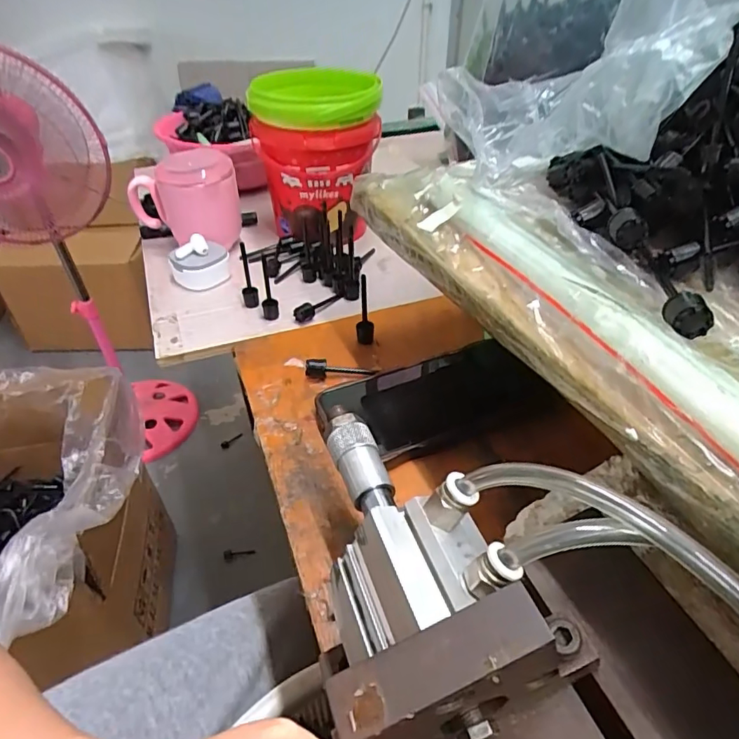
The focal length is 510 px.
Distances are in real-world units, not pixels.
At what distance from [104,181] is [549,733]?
1084mm

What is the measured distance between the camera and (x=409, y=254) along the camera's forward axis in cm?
30.8

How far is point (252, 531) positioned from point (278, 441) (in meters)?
0.819

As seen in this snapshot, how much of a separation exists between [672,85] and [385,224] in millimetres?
165

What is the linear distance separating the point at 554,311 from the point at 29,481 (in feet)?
3.459

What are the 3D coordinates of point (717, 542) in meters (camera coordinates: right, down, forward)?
(0.109, 0.054, 0.159)

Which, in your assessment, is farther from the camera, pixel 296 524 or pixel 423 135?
pixel 423 135

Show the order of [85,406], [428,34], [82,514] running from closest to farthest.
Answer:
[82,514]
[85,406]
[428,34]

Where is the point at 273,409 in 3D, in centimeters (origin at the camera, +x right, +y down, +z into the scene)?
(-7.2, 3.0, 38.1)

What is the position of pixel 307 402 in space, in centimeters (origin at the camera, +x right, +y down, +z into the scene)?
(-4.7, 2.5, 38.2)

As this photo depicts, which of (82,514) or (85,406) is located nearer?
(82,514)

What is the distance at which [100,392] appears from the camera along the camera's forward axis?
810 millimetres

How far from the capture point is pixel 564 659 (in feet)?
0.606

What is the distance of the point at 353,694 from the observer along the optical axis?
0.154 m

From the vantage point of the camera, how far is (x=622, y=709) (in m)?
0.188

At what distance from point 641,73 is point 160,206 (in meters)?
0.457

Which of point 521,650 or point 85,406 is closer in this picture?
point 521,650

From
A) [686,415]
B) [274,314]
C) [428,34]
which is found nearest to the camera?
[686,415]

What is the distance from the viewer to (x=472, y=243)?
0.911 ft

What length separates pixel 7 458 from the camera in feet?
3.002

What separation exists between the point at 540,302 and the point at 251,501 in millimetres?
1057

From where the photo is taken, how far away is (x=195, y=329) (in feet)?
1.512

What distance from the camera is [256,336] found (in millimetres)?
452
